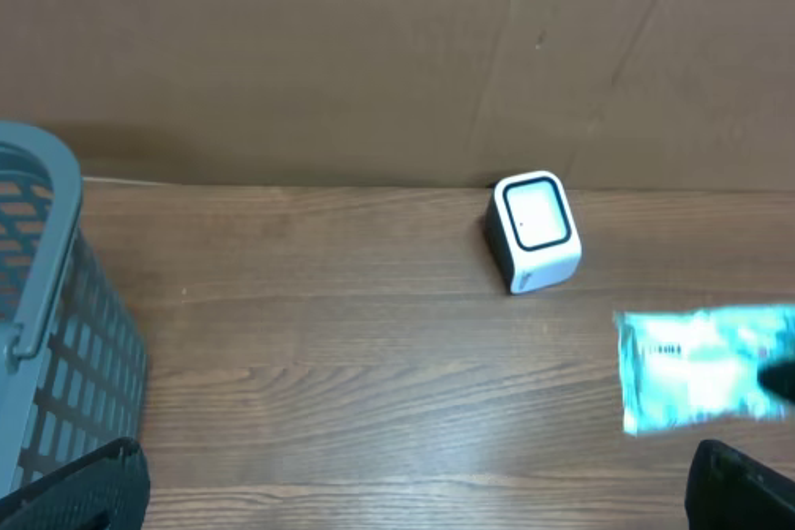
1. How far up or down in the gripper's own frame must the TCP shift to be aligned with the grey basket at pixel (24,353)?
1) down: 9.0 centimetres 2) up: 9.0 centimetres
1)
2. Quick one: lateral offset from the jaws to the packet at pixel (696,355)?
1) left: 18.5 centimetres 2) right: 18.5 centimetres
2)
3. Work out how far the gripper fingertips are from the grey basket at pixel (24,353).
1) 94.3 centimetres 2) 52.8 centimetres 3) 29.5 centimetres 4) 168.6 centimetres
3)
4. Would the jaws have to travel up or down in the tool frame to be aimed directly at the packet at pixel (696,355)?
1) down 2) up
1)
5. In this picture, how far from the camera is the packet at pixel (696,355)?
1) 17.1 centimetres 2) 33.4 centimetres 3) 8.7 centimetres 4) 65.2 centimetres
2)
